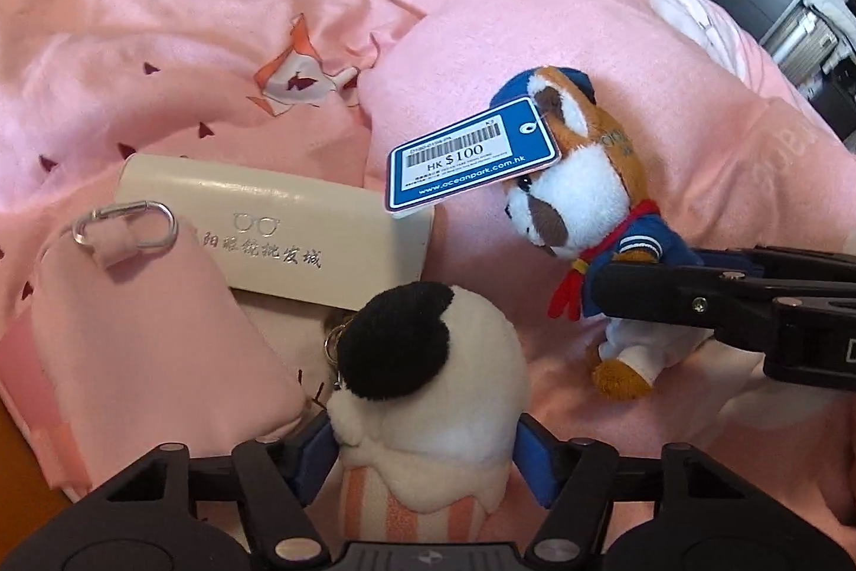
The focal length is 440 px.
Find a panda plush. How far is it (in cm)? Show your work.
Location: (428, 403)
Edge pixels: (328, 410), (520, 414)
Size in the image = √((520 - 328)² + (414 - 410)²) = 192 px
Real size ≈ 5.9 cm
Distance from the camera = focal length · real size / size in the image = 440 · 5.9 / 192 = 13.5 cm
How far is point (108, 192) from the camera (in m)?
0.210
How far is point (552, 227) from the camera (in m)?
0.152
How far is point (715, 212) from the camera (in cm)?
16.1
